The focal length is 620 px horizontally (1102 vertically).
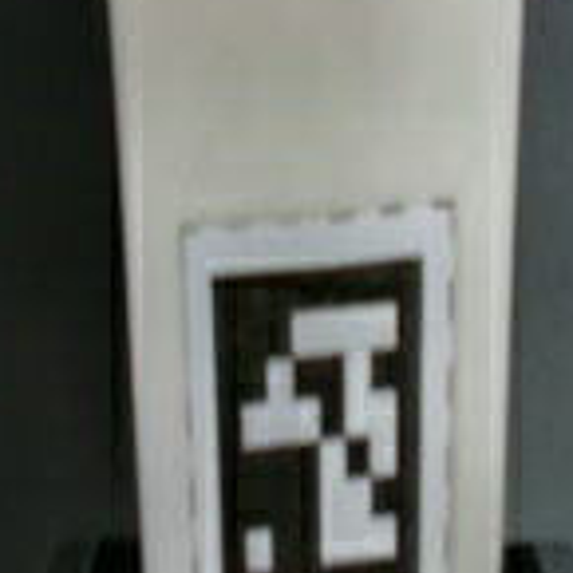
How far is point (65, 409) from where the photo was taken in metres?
0.108

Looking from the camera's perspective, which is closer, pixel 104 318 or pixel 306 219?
pixel 306 219

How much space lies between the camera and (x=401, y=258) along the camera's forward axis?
2.44 inches

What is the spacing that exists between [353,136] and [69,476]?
73mm

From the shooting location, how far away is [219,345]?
0.203 feet

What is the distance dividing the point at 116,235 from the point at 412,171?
0.059 metres

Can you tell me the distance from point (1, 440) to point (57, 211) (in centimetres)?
2.6

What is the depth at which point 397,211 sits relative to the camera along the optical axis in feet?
0.201

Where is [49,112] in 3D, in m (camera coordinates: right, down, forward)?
(-0.038, -0.016, 0.099)

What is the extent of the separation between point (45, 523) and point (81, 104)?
1.70 inches

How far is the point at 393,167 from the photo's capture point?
0.061 metres

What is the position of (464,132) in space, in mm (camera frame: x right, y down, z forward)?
(17, -8, 61)

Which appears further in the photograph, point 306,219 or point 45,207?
point 45,207

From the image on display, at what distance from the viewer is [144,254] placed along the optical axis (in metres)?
0.060

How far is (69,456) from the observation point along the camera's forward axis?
0.359 feet

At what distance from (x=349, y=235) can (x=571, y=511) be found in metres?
0.083

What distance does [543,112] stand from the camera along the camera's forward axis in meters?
0.107

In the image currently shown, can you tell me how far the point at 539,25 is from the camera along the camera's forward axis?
0.104 meters

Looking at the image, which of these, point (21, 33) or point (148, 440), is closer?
point (148, 440)

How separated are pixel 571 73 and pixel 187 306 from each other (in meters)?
0.077

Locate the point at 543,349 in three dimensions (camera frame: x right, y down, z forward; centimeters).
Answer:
(4.7, 0.6, 11.6)
